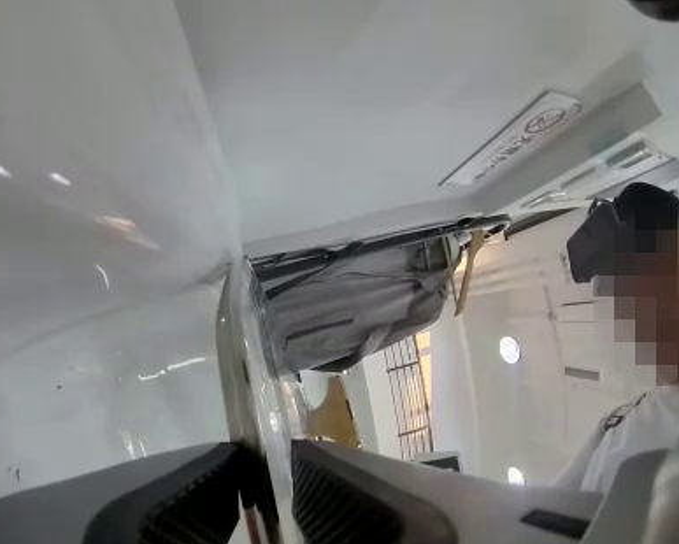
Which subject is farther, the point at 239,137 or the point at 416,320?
the point at 416,320

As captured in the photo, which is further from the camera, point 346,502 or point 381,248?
point 381,248

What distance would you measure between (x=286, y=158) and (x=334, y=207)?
7.05 inches

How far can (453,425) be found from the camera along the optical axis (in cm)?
467.5

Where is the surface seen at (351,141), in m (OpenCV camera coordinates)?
(0.017, -0.134, 0.272)

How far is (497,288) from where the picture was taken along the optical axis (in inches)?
172.32

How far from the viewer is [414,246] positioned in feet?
2.877

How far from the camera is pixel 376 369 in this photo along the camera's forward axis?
4.692 m

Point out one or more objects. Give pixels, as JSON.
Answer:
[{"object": "person", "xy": [662, 365]}]

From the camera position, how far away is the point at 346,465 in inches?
3.06

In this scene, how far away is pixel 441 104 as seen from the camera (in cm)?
25.5

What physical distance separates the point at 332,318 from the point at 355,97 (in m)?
0.671

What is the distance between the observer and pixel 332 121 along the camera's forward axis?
0.763 feet

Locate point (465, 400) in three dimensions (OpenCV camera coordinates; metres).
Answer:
(2.576, 2.400, 4.876)

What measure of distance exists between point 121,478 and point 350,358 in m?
0.815

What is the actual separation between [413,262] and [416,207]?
349 mm

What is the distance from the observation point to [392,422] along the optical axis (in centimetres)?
459.5

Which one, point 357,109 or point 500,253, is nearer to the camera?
point 357,109
